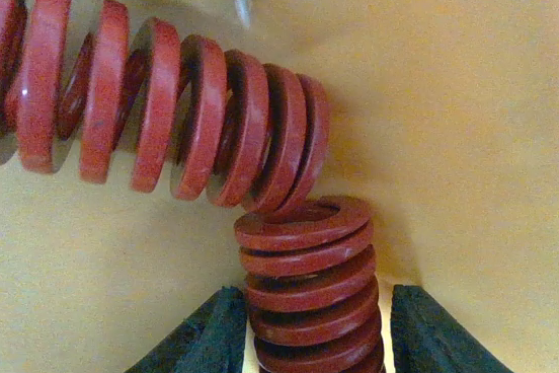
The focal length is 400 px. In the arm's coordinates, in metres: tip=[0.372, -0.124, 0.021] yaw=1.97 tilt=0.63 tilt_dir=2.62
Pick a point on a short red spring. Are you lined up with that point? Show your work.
Short red spring: at (312, 293)
Spot straight below the gripper: (323, 324)
Error right in the image ≈ -0.009 m
Error up in the image ≈ 0.014 m
Image right, in the arm's axes = (cos(yaw), sin(yaw)) = (cos(1.97), sin(1.97)) = (-0.389, 0.921)
Image up, in the arm's axes = (-sin(yaw), cos(yaw)) = (-0.921, -0.389)
Move = error right × image right + error up × image up = -0.009 × (-0.389, 0.921) + 0.014 × (-0.921, -0.389) = (-0.009, -0.014) m
New position = tip + move = (0.372, -0.124) + (-0.009, -0.014) = (0.363, -0.138) m
Distance to move = √((-0.009)² + (-0.014)²) = 0.017 m
Lined up (within 0.02 m)? 0.017 < 0.02, so yes
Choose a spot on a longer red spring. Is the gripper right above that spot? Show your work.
Longer red spring: at (254, 130)
Spot straight below the gripper: (323, 324)
Error right in the image ≈ -0.022 m
Error up in the image ≈ 0.045 m
Image right, in the arm's axes = (cos(yaw), sin(yaw)) = (cos(1.97), sin(1.97)) = (-0.389, 0.921)
Image up, in the arm's axes = (-sin(yaw), cos(yaw)) = (-0.921, -0.389)
Move = error right × image right + error up × image up = -0.022 × (-0.389, 0.921) + 0.045 × (-0.921, -0.389) = (-0.033, -0.038) m
New position = tip + move = (0.372, -0.124) + (-0.033, -0.038) = (0.339, -0.162) m
Distance to move = √((-0.033)² + (-0.038)²) = 0.050 m
Lined up (within 0.02 m)? 0.050 ≥ 0.02, so no
